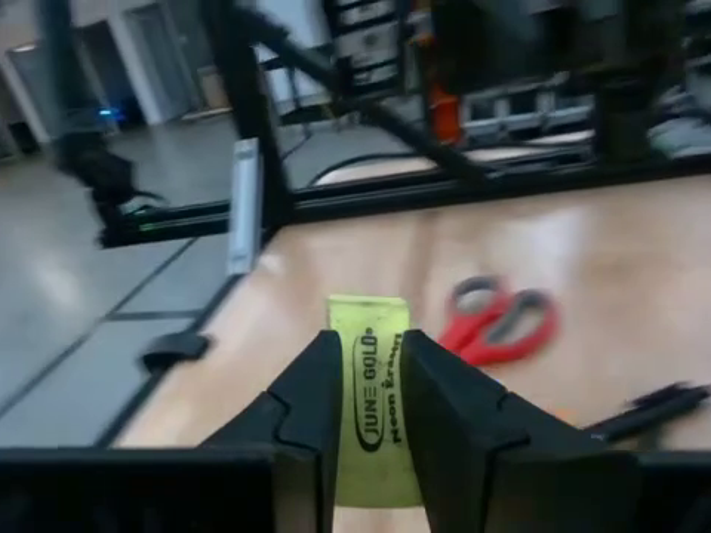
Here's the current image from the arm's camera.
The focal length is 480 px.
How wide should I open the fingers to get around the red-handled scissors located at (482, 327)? 6.2 cm
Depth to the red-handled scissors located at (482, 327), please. 29.9 cm
